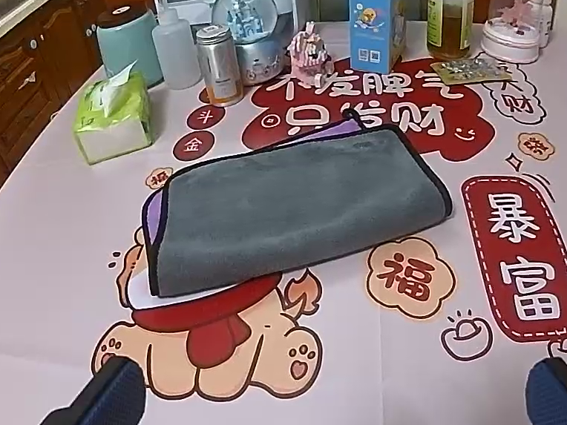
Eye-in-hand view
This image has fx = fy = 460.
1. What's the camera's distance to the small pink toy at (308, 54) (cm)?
Around 62.2 cm.
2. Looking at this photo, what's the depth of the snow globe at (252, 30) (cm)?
About 63.0 cm.
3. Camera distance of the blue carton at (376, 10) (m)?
Its depth is about 0.598 m.
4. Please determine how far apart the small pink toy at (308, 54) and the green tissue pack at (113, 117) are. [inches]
Roughly 11.3 in in a straight line.
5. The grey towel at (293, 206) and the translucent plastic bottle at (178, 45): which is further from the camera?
The farther one is the translucent plastic bottle.
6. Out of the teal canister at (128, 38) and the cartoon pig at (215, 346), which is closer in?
The cartoon pig is closer.
